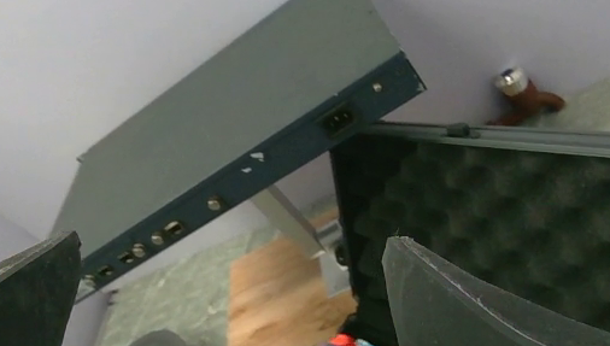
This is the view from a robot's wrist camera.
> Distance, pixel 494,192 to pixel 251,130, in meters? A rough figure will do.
~0.21m.
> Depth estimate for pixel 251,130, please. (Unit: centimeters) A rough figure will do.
~46cm.
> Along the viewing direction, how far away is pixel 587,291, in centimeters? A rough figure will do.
~41cm.
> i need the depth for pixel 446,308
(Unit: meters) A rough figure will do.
~0.10m.
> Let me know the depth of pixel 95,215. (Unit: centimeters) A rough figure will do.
~54cm.
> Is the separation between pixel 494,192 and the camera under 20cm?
No.
